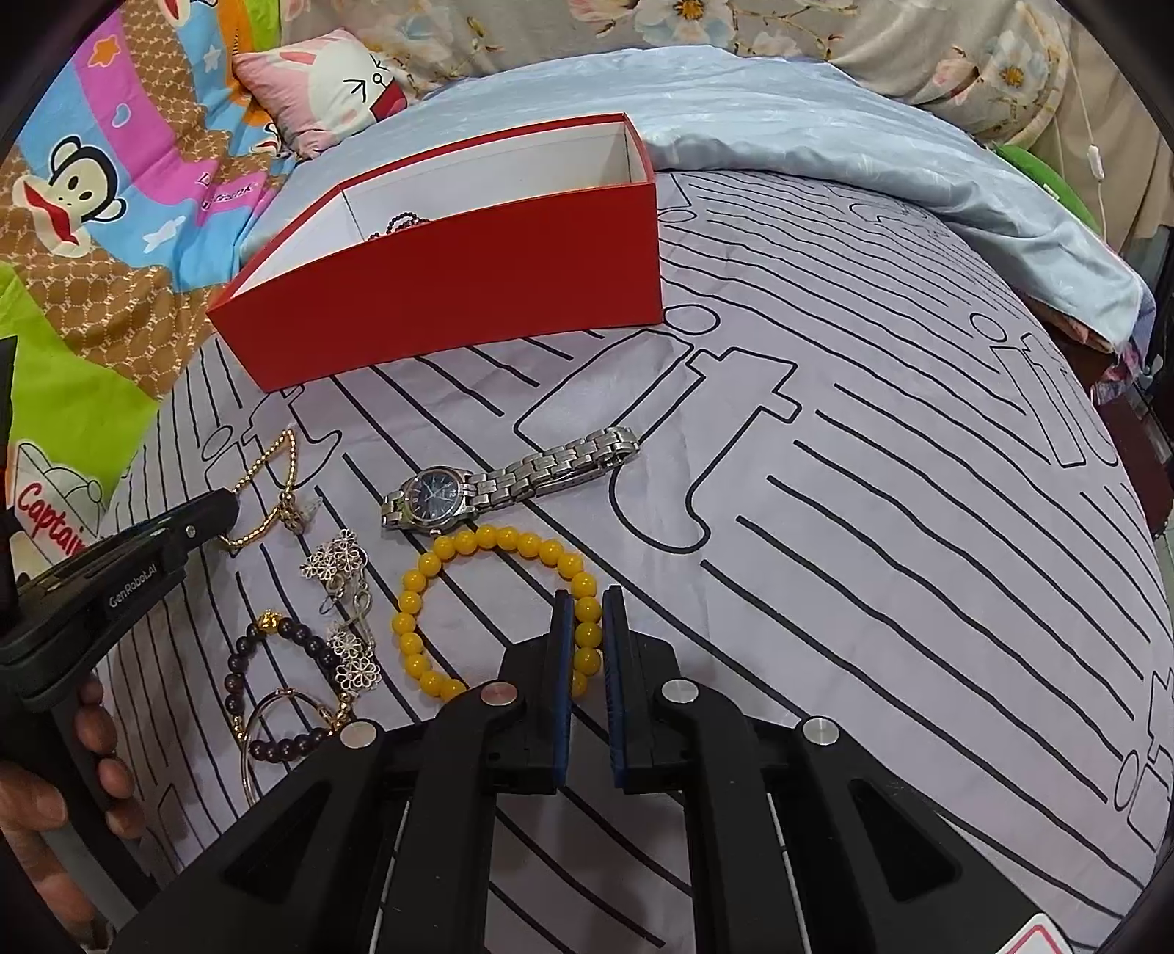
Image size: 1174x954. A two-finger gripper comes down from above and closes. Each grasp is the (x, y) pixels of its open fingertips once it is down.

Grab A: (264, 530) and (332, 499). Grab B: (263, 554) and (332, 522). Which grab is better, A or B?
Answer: A

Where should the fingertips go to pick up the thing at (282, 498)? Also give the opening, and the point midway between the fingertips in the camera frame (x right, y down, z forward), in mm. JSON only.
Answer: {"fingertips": [[270, 531], [324, 500]], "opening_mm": 31, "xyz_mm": [-119, 9, 158]}

